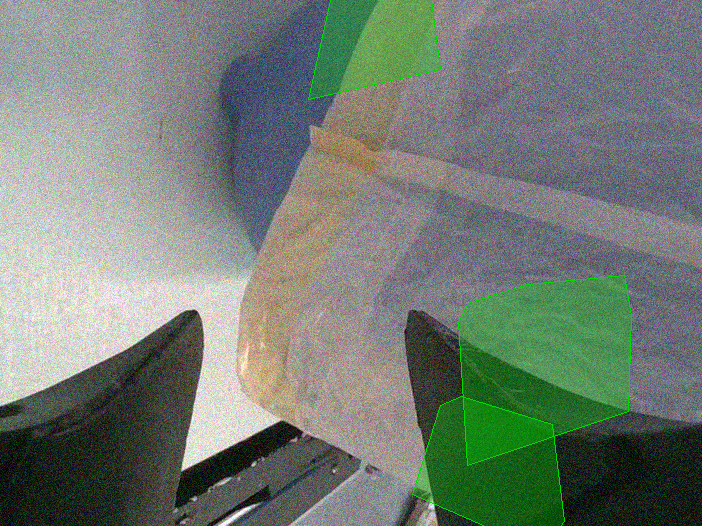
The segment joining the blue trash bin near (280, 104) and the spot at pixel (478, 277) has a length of 12.8 cm.
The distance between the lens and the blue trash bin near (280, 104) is 21.9 cm.
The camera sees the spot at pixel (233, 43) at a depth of 24.2 cm.
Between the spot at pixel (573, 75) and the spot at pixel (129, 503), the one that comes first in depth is the spot at pixel (129, 503).
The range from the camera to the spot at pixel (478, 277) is 14.9 cm.
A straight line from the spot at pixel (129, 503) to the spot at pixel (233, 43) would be 22.6 cm long.
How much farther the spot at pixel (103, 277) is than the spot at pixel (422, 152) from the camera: 7.3 cm.
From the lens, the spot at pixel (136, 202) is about 22.8 cm away.
